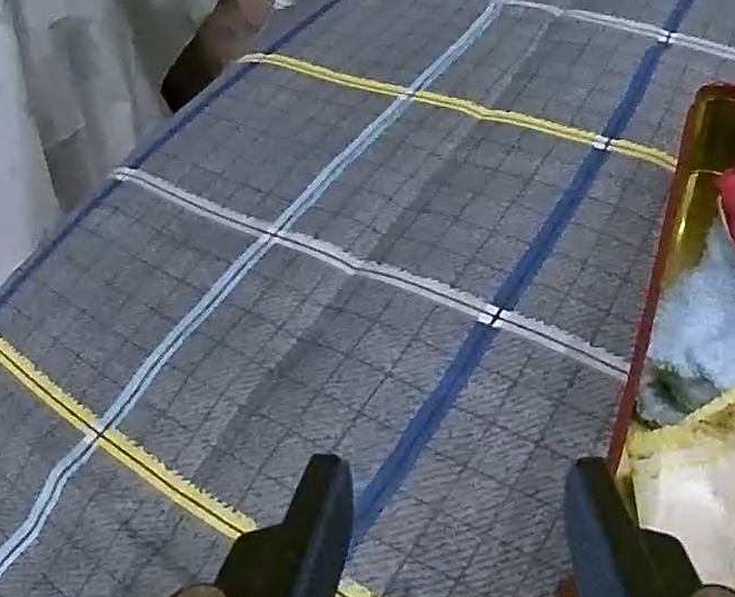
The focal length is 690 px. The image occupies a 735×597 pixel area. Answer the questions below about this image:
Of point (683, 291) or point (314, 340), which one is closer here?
point (683, 291)

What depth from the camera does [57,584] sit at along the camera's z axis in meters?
0.20

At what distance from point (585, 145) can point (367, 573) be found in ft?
0.68

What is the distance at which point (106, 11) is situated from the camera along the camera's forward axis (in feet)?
2.23

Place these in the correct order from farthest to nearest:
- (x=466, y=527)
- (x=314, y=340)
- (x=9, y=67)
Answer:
1. (x=9, y=67)
2. (x=314, y=340)
3. (x=466, y=527)

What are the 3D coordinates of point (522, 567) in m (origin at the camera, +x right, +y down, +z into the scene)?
(0.043, 0.078, 0.184)

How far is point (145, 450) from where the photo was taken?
0.23 m

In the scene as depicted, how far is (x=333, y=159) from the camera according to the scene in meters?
0.32

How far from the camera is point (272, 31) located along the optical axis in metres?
0.41

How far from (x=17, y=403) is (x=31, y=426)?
1.6 centimetres

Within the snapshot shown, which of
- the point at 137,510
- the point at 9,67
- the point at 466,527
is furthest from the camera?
the point at 9,67

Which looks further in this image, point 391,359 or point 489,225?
point 489,225

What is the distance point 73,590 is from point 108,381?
0.276 feet

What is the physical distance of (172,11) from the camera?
2.517 ft

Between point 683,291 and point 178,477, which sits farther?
point 178,477

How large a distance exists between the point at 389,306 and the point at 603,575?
175 mm

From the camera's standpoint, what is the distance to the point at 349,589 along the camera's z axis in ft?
0.62

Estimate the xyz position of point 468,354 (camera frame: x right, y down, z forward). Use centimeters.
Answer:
(3.5, 1.9, 23.4)

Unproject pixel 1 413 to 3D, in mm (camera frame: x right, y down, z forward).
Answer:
(-154, 47, 254)

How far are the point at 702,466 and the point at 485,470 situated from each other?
6.9 cm

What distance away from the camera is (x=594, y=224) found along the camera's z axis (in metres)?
0.26

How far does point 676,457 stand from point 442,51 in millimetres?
269

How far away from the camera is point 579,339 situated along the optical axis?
0.752ft
